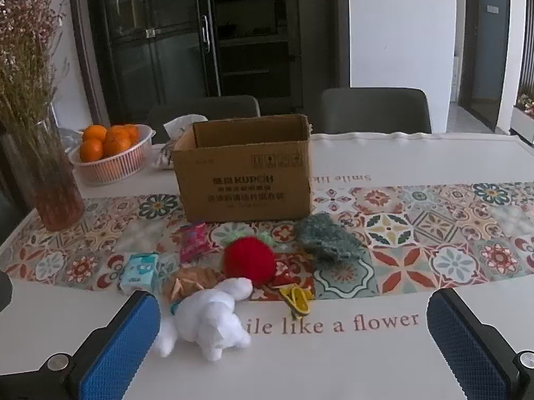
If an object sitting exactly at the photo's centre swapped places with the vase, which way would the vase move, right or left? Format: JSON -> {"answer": "right"}
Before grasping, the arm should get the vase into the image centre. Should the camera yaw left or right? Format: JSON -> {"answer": "left"}
